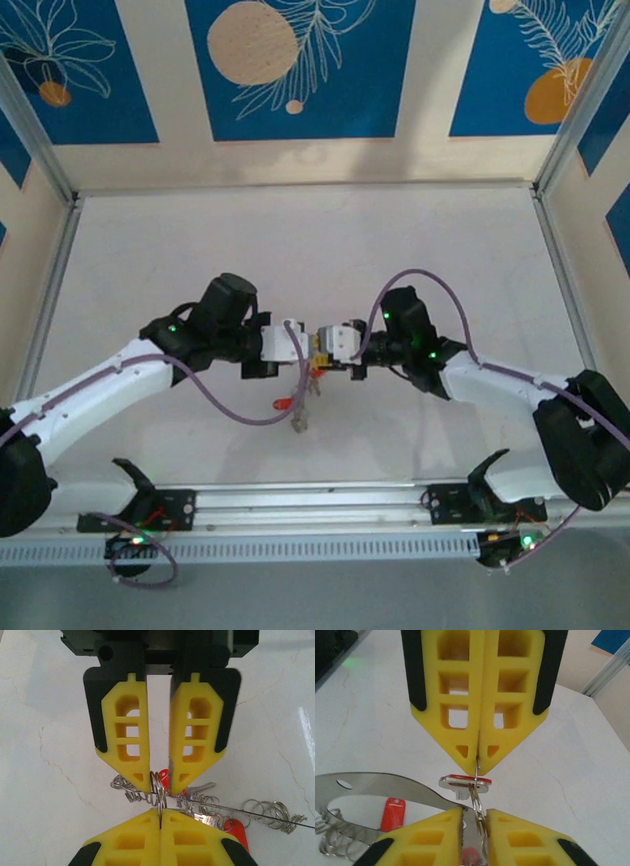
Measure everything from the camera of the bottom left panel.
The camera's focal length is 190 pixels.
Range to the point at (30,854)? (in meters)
0.300 meters.
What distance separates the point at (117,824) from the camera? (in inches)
10.5 inches.
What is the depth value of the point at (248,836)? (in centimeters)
21.1 centimeters.
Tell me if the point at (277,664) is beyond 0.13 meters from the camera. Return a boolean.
True
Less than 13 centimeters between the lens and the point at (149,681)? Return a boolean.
False
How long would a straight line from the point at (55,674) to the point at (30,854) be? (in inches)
13.5 inches.
